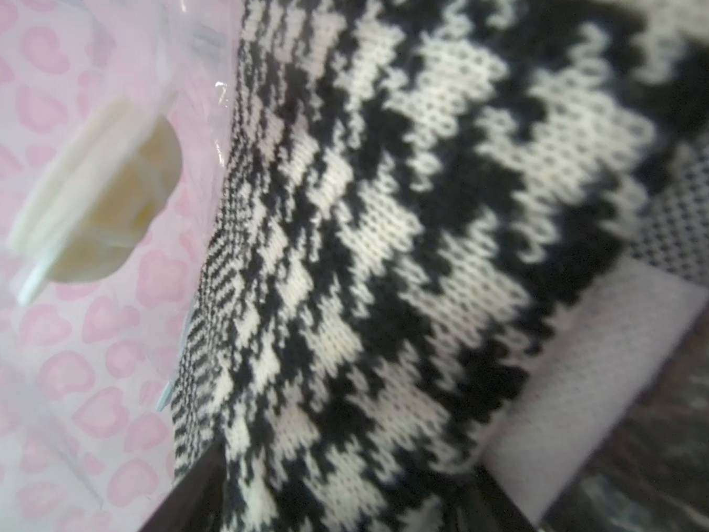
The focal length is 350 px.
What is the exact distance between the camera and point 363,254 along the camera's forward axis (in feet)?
0.24

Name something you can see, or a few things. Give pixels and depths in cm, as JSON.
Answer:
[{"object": "black-and-white houndstooth knitted blanket", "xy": [377, 219], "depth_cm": 7.2}]

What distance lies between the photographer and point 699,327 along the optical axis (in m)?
0.07

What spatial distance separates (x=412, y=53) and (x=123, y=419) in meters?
0.67

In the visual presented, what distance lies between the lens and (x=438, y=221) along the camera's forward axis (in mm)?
63

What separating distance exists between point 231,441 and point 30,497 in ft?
2.06

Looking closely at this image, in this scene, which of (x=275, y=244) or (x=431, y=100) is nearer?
(x=431, y=100)

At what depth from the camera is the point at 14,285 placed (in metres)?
0.47

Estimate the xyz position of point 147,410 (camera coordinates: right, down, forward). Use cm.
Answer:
(-34.4, 22.4, 56.6)

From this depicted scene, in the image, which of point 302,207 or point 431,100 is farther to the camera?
point 302,207

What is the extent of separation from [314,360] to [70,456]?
65.1 centimetres

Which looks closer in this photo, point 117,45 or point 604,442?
point 604,442

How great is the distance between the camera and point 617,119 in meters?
0.05

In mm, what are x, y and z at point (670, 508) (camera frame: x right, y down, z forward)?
(62, 45, 75)

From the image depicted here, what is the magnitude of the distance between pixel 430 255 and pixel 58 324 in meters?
0.64

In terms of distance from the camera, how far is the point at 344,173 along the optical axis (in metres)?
0.08

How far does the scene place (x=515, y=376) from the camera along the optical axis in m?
0.07

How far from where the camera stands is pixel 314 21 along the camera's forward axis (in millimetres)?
98
